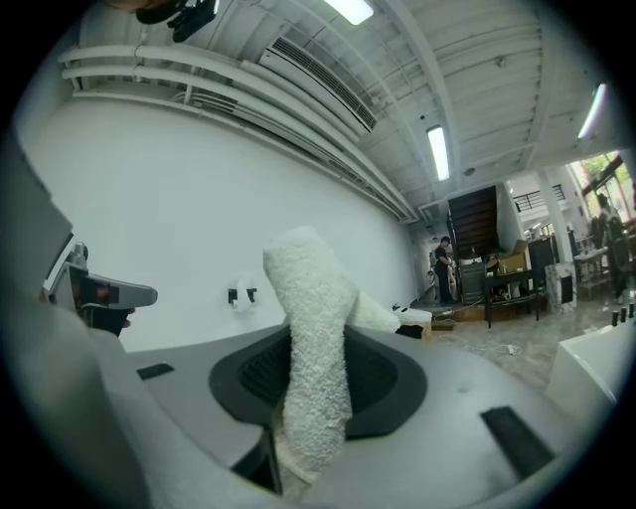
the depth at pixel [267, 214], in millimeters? 1280 mm
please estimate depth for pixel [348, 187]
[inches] 93 in
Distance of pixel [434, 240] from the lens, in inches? 168 in
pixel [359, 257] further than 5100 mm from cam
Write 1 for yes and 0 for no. 0
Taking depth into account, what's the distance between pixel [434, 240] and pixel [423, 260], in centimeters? 80 cm
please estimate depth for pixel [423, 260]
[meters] 4.49 m
